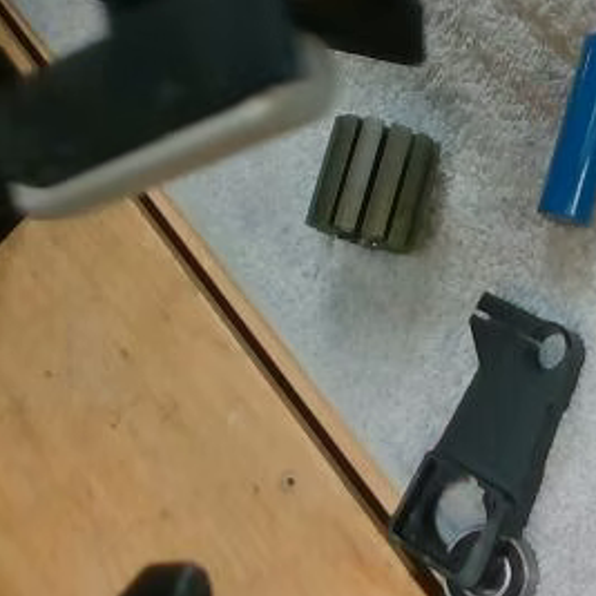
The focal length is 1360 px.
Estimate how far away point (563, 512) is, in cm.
45.3
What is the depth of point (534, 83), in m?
0.493
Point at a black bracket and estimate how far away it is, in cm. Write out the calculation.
Position in the image: (494, 445)
Endpoints: (439, 572), (539, 317)
Span in the image = √((539 − 439)² + (572 − 317)²) = 274 px
Actual span ≈ 9.2 cm
Depth = focal length × actual span ÷ span in the image = 1360 × 9.2 ÷ 274 = 45.7 cm
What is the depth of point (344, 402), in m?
0.498
